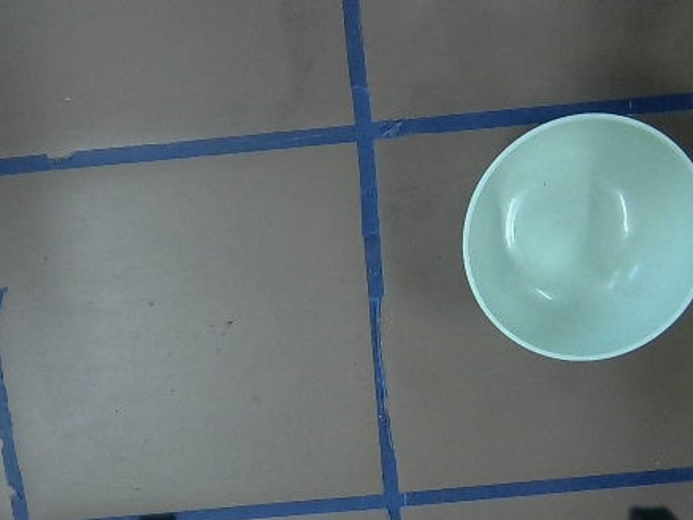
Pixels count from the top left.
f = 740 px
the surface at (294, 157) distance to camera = 445 millimetres.
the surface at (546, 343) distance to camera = 419 millimetres.
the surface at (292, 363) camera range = 468 millimetres.
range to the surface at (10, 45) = 432 millimetres.
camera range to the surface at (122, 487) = 484 millimetres.
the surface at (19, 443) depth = 478 millimetres.
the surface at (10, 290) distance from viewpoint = 459 millimetres.
